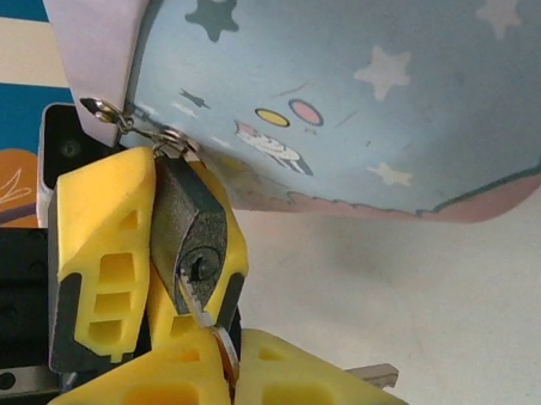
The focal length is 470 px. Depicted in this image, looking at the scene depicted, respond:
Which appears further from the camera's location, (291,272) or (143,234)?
(291,272)

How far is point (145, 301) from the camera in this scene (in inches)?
5.48

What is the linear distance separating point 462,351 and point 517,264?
39mm

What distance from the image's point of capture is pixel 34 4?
0.72 metres

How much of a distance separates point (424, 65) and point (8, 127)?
78.1 centimetres

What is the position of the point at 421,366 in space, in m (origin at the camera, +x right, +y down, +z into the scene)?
(0.057, 0.062, 0.186)

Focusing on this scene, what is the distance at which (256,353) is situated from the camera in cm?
8.3

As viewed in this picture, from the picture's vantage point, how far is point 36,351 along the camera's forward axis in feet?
0.53

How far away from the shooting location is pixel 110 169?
5.02 inches

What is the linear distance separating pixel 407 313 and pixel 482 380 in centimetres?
4.0

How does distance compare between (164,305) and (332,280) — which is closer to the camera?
(164,305)

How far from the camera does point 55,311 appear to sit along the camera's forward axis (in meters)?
0.13

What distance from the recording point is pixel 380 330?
0.21 meters

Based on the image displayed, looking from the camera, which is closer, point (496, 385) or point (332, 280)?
point (496, 385)

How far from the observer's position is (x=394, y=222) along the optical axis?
0.20m

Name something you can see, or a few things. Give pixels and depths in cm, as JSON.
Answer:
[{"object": "thin key", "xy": [226, 351], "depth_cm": 8.1}]

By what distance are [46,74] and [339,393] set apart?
2.604 ft

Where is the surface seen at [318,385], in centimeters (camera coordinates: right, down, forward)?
(0.7, 2.8, 7.3)
